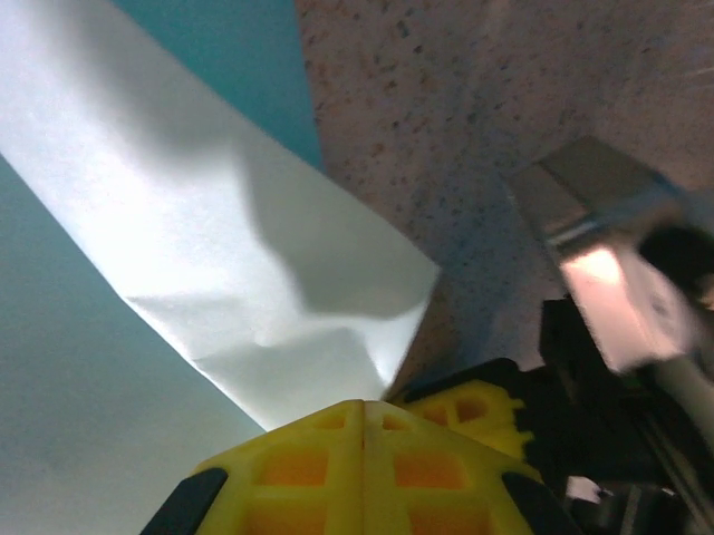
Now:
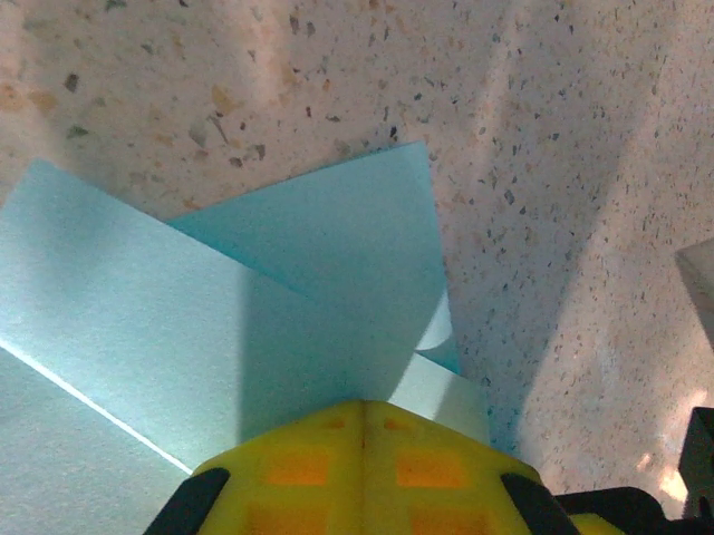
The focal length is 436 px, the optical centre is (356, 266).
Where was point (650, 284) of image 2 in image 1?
hidden
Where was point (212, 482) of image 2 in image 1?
on the gripper
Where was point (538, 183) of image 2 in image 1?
[437, 26]
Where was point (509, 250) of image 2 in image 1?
[401, 86]
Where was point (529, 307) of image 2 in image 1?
[424, 156]
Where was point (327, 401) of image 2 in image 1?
moved
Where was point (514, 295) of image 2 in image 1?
[406, 138]
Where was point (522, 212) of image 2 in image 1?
[418, 51]
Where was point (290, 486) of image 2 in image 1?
on the gripper
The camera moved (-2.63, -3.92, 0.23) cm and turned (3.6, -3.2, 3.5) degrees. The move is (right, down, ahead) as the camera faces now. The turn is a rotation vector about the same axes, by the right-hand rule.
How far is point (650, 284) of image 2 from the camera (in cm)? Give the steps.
In image 1: hidden, so can't triangulate
Estimated depth: about 19.2 cm
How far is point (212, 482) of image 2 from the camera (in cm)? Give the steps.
In image 1: it moves with the camera, so can't triangulate
Estimated depth: about 6.1 cm
